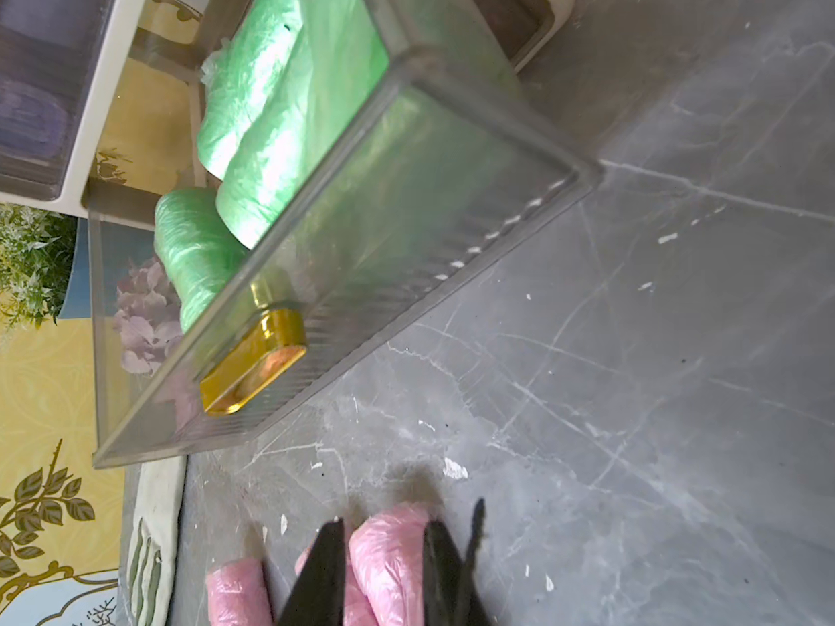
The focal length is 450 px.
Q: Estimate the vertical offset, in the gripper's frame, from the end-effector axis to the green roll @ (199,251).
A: It's 2.2 cm up in the gripper's frame.
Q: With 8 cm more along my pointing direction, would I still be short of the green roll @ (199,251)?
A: Yes.
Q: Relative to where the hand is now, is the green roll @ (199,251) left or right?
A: From what I can see, left.
